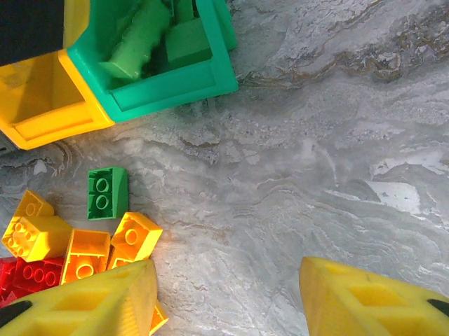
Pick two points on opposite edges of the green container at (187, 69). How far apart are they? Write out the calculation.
Physical size ≈ 12.5 cm
Edge pixels: (72, 60), (229, 60)
Size in pixels = 229 - 72 = 157 px
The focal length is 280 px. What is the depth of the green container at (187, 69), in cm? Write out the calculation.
Depth = focal length × physical size / size in pixels = 280 × 12.5 / 157 = 22.3 cm
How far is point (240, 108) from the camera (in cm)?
24.3
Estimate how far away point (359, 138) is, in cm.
20.6
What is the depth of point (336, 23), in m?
0.225
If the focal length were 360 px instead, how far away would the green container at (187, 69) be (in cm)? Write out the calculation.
Depth = focal length × physical size / size in pixels = 360 × 12.5 / 157 = 28.7 cm
